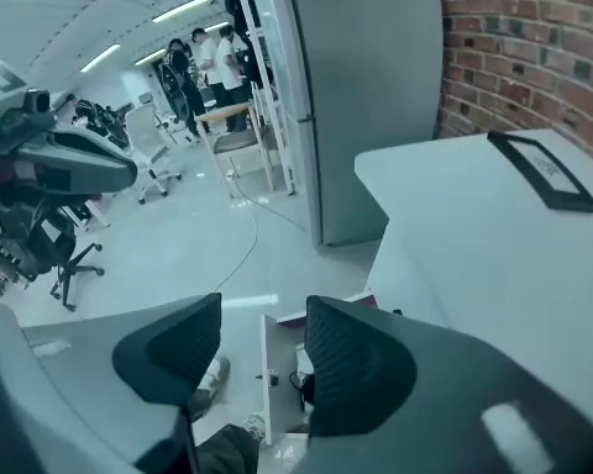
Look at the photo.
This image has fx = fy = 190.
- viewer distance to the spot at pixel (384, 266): 11.6 inches
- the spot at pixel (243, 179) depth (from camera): 59.9 inches
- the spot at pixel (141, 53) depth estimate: 75.4 inches
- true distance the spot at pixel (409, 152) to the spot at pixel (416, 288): 6.3 inches
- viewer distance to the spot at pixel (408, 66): 15.3 inches
